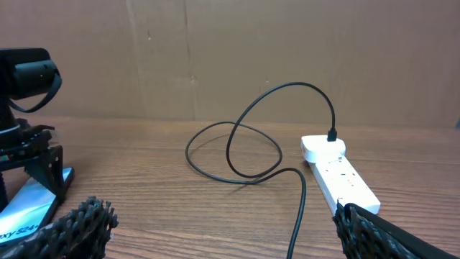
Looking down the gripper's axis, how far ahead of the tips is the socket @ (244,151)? Counting only the direction the gripper points, the socket @ (244,151) is ahead of the jaw tips by 362 mm.
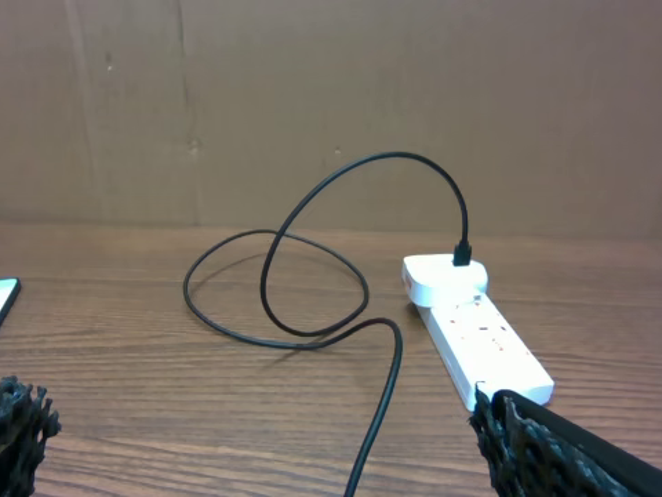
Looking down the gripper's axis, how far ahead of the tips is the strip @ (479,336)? Counting only the direction the gripper points, the strip @ (479,336) is ahead of the jaw tips by 231 mm.
